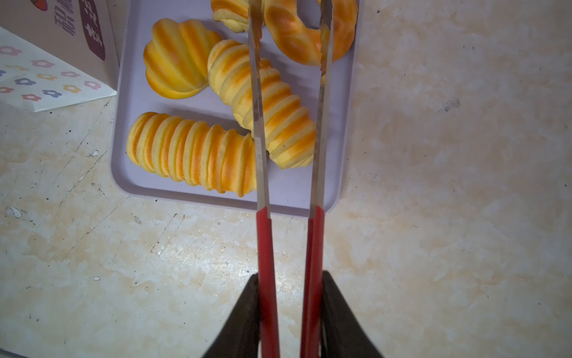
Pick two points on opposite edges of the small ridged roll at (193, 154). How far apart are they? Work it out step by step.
Actual size ≈ 6.2 cm
Edge pixels: (187, 183), (201, 121)
Size in pixels = √((201 - 187)² + (183 - 121)²) = 64 px
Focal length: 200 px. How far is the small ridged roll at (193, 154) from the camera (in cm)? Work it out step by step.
Distance from the camera = focal length × actual size / size in pixels = 200 × 6.2 / 64 = 19.4 cm
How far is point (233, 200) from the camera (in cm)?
23.8
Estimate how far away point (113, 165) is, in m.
0.23
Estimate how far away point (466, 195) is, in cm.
23.9
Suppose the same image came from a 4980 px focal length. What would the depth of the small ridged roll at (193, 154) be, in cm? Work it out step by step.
Distance from the camera = focal length × actual size / size in pixels = 4980 × 6.2 / 64 = 482.4 cm
